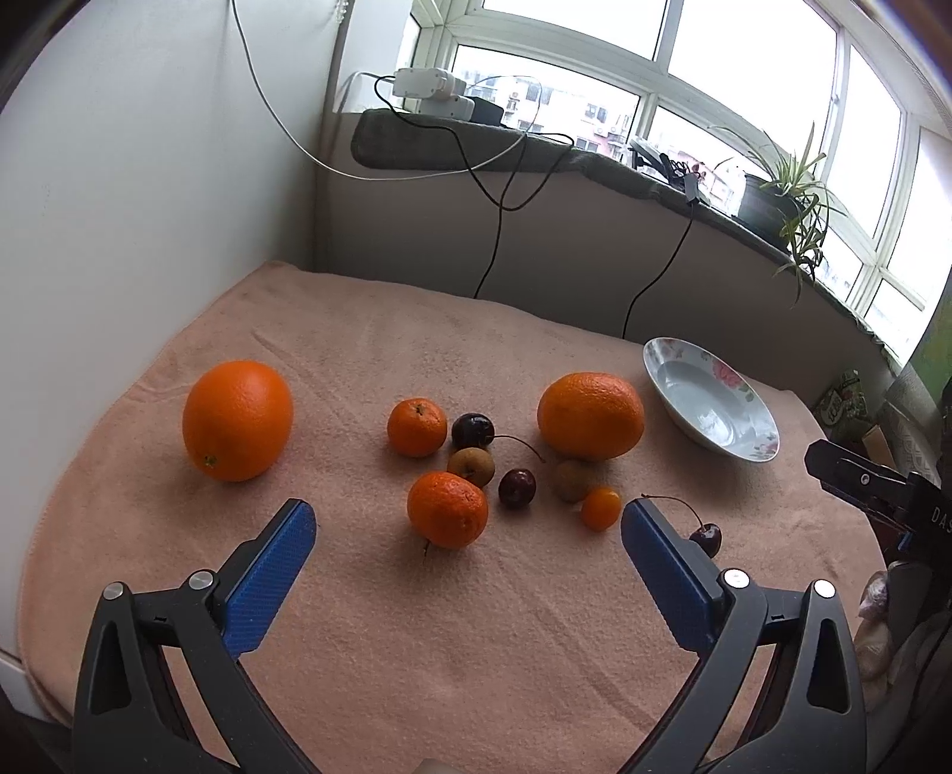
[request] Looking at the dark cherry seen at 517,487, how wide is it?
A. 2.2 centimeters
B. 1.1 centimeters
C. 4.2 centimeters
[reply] A. 2.2 centimeters
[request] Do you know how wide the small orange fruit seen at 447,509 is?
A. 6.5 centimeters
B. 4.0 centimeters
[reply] B. 4.0 centimeters
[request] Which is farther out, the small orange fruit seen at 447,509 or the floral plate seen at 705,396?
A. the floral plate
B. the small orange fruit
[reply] A. the floral plate
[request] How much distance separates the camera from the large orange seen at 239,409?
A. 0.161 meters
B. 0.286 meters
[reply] A. 0.161 meters
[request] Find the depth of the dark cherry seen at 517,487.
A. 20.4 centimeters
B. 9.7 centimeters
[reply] A. 20.4 centimeters
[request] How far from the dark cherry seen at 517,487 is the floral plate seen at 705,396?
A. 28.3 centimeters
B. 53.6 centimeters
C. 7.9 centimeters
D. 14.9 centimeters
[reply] A. 28.3 centimeters
